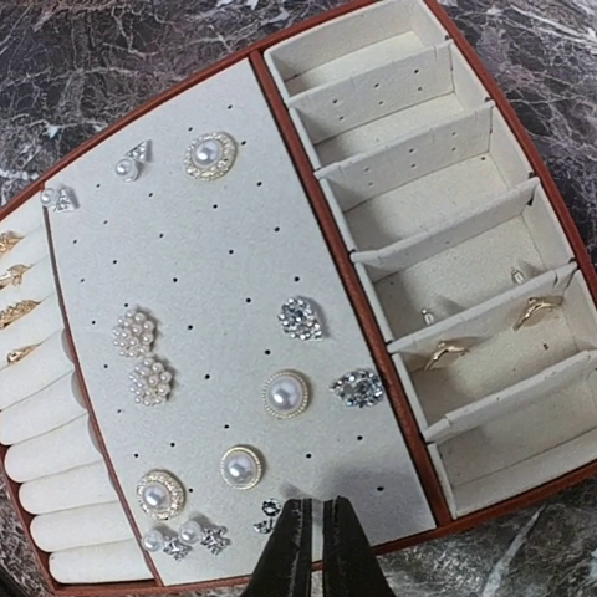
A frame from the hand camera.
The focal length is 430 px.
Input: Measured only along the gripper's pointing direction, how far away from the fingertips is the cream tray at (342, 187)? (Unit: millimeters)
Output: 56 mm
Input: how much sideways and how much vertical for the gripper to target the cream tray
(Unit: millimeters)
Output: 7 mm right / 65 mm up
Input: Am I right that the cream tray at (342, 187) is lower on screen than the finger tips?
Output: no
